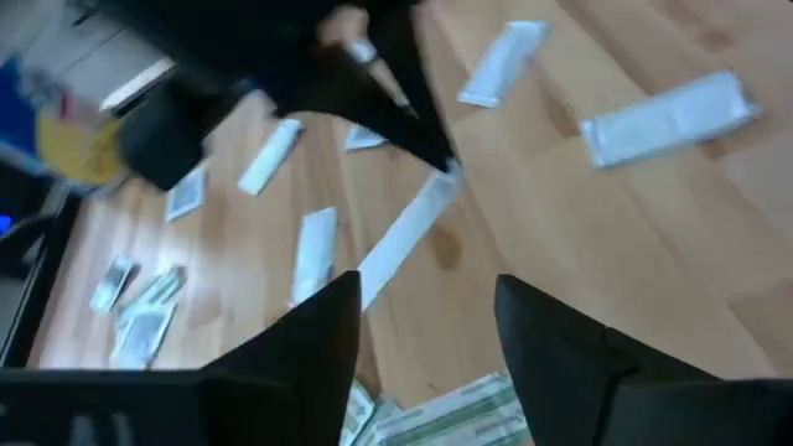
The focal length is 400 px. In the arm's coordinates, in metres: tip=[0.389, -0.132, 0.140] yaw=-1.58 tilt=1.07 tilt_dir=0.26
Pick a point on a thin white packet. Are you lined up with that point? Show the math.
Thin white packet: pixel (700, 110)
Where the gripper would land, going straight down: (531, 406)
Gap right in the image ≈ 0.132 m
Gap up in the image ≈ 0.147 m
Image right, in the arm's axes = (cos(yaw), sin(yaw)) = (cos(-1.58), sin(-1.58)) = (-0.009, -1.000)
Image up, in the arm's axes = (-sin(yaw), cos(yaw)) = (1.000, -0.009)
Move = gap right × image right + gap up × image up = 0.132 × (-0.009, -1.000) + 0.147 × (1.000, -0.009) = (0.146, -0.133) m
Target = tip + move = (0.389, -0.132) + (0.146, -0.133) = (0.535, -0.265) m
Distance to move = √(0.146² + (-0.133)²) = 0.197 m
Lined up (within 0.02 m)? 0.197 ≥ 0.02, so no
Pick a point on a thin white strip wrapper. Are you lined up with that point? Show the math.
Thin white strip wrapper: pixel (279, 144)
Where the gripper would land, going straight down: (531, 406)
Gap right in the image ≈ -0.200 m
Gap up in the image ≈ 0.271 m
Image right, in the arm's axes = (cos(yaw), sin(yaw)) = (cos(-1.58), sin(-1.58)) = (-0.009, -1.000)
Image up, in the arm's axes = (-sin(yaw), cos(yaw)) = (1.000, -0.009)
Move = gap right × image right + gap up × image up = -0.200 × (-0.009, -1.000) + 0.271 × (1.000, -0.009) = (0.273, 0.198) m
Target = tip + move = (0.389, -0.132) + (0.273, 0.198) = (0.662, 0.066) m
Distance to move = √(0.273² + 0.198²) = 0.337 m
Lined up (within 0.02 m)? 0.337 ≥ 0.02, so no
